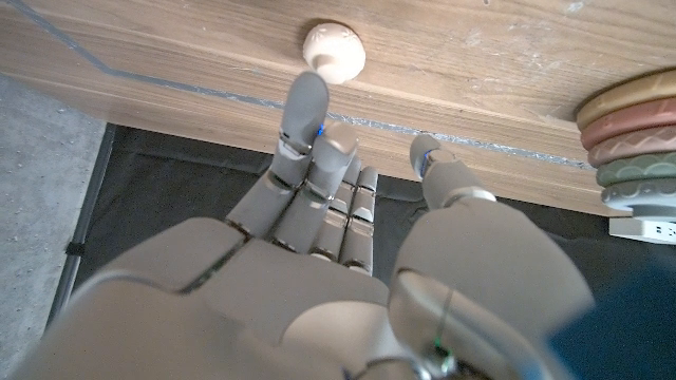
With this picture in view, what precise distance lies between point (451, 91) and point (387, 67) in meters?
0.070

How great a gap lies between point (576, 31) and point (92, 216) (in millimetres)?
809

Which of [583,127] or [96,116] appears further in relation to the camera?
[96,116]

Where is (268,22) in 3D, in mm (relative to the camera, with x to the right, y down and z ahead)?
(-58, -129, 187)

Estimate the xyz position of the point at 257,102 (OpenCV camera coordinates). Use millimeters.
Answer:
(-115, -120, 322)

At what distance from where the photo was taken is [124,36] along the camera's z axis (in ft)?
0.757

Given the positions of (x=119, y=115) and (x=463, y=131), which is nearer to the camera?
(x=463, y=131)

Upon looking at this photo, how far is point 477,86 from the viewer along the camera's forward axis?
0.218 metres

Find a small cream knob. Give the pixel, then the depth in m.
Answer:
[335,48], 0.179 m

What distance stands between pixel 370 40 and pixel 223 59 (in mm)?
155

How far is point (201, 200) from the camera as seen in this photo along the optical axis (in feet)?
1.753

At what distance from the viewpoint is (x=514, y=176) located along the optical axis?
0.442 metres

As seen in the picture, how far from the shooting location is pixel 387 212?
22.49 inches

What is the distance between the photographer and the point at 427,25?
0.549 feet

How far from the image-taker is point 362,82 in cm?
24.1

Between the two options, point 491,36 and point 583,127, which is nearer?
point 491,36

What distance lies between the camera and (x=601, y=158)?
0.658ft

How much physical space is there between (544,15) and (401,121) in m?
0.167
